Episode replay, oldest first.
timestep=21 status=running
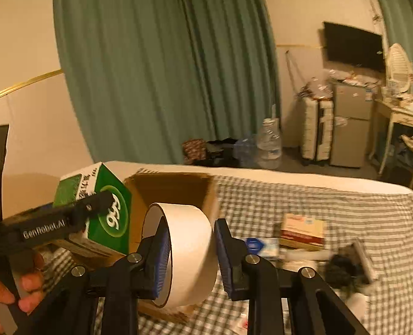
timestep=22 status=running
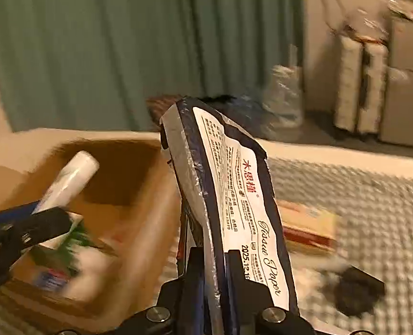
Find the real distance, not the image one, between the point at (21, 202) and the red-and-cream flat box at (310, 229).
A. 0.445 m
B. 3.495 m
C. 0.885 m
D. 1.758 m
A. 0.445 m

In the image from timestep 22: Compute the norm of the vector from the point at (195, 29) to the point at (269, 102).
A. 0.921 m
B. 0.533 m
A. 0.921 m

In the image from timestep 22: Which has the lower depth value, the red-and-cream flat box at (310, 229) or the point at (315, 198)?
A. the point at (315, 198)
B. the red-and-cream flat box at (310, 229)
B. the red-and-cream flat box at (310, 229)

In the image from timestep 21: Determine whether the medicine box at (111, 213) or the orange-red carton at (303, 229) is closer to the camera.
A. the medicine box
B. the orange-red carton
A. the medicine box

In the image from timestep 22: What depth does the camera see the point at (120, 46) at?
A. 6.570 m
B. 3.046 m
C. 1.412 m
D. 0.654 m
C. 1.412 m

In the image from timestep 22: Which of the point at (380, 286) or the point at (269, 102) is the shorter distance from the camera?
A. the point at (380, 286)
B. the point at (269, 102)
A. the point at (380, 286)

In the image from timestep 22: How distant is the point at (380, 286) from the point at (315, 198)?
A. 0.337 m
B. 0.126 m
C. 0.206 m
C. 0.206 m

